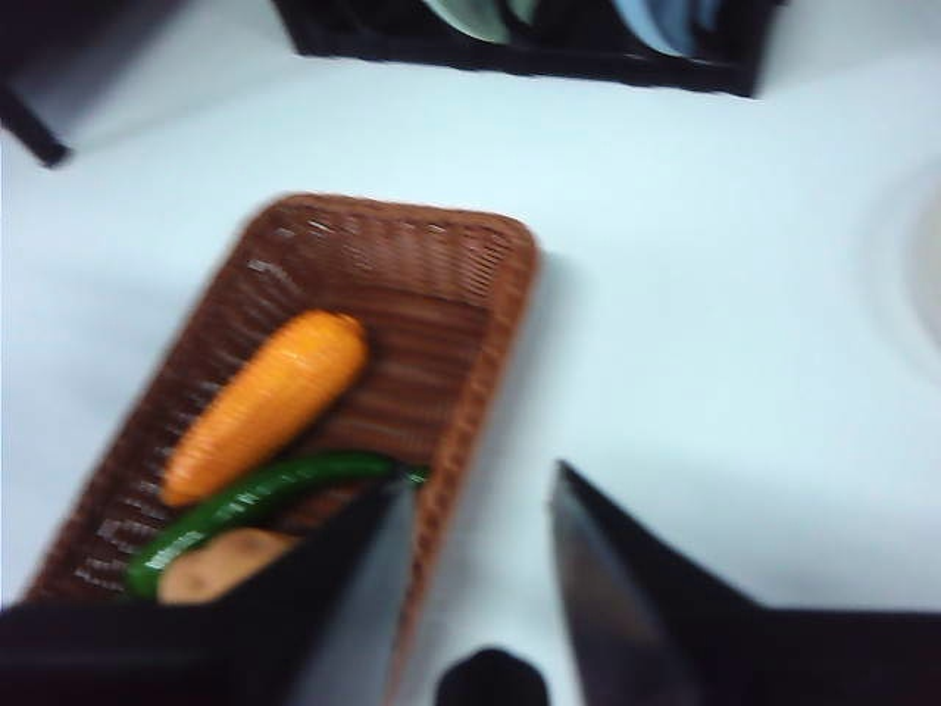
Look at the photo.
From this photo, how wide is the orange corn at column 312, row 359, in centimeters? 4.7 cm
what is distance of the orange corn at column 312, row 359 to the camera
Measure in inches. 14.5 in
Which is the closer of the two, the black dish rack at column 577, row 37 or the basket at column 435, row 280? the basket
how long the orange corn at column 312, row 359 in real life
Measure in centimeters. 14.2 cm
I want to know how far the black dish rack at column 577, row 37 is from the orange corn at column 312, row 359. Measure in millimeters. 342 mm
